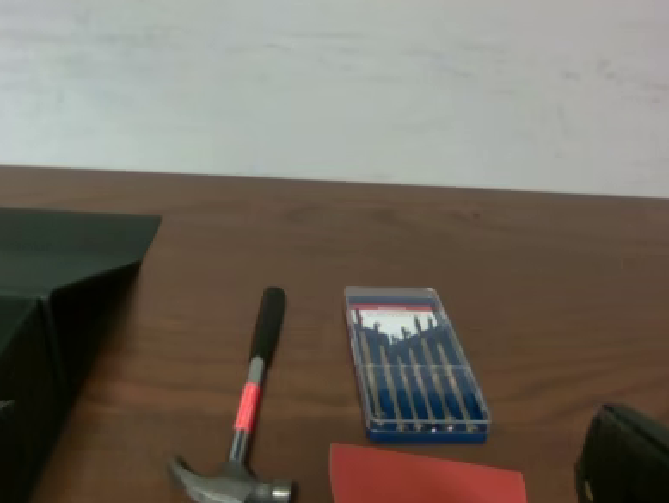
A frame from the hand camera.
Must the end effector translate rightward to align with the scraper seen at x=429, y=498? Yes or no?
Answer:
yes
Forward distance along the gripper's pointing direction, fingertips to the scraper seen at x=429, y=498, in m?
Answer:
0.119 m.
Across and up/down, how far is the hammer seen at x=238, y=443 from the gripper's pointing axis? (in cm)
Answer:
The sideways and vertical offset from the gripper's axis to the hammer seen at x=238, y=443 is 2.6 cm to the left and 14.4 cm down.
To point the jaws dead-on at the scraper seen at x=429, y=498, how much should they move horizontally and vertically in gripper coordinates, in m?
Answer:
Aligning the claw with the scraper seen at x=429, y=498 in the gripper frame takes 0.067 m to the right and 0.148 m down.
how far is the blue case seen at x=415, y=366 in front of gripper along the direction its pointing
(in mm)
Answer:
219 mm in the pointing direction.
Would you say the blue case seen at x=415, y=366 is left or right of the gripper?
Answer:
From what I can see, right.
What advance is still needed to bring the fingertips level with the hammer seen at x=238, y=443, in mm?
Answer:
The hammer seen at x=238, y=443 is 150 mm ahead.
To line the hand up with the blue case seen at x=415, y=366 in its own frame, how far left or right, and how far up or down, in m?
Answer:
Aligning the claw with the blue case seen at x=415, y=366 in gripper coordinates takes 0.081 m to the right and 0.145 m down.
